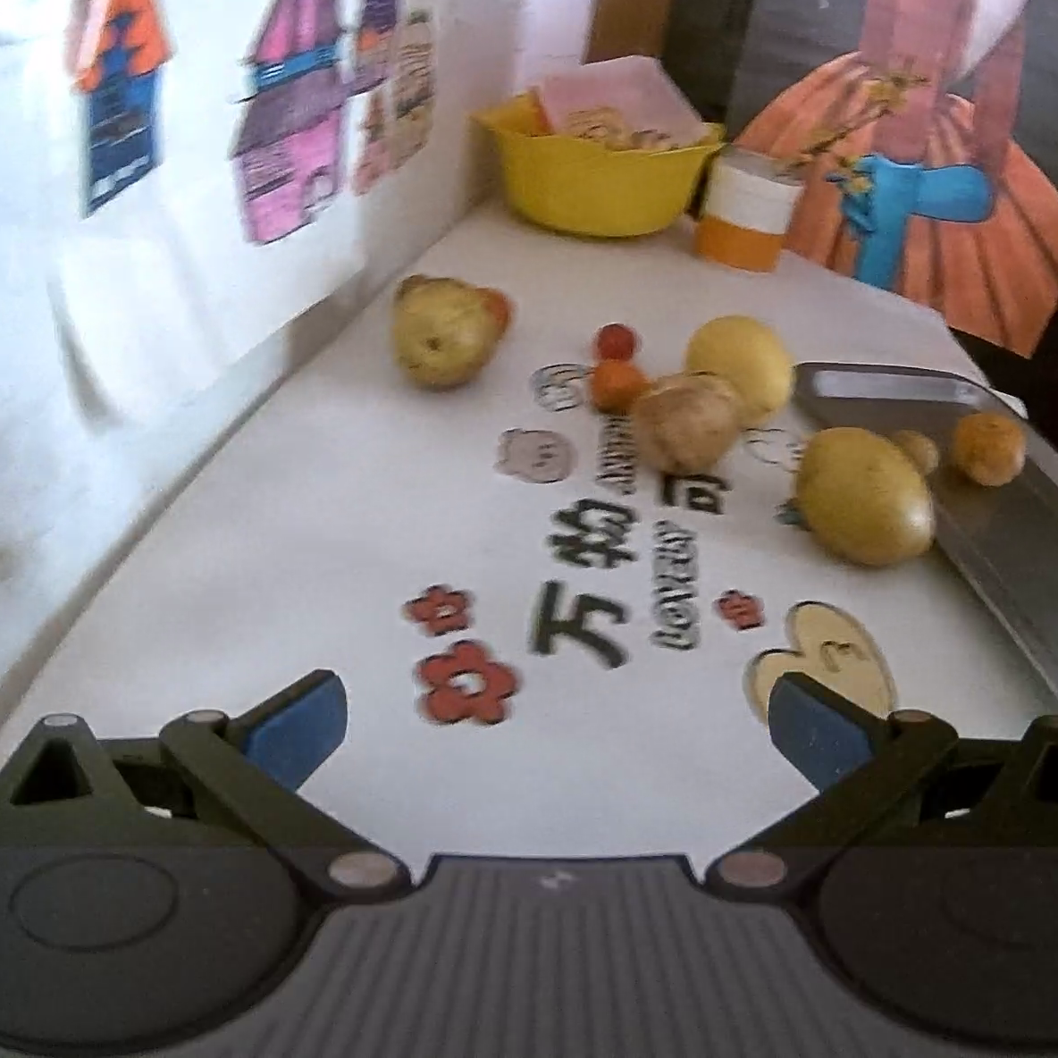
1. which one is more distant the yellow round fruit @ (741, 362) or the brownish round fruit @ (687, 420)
The yellow round fruit
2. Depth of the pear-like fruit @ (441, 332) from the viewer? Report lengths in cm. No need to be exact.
29 cm
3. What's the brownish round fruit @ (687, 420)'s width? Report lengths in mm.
52 mm
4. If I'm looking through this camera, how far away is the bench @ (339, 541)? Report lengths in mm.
234 mm
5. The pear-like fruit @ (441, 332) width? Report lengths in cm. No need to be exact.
5 cm
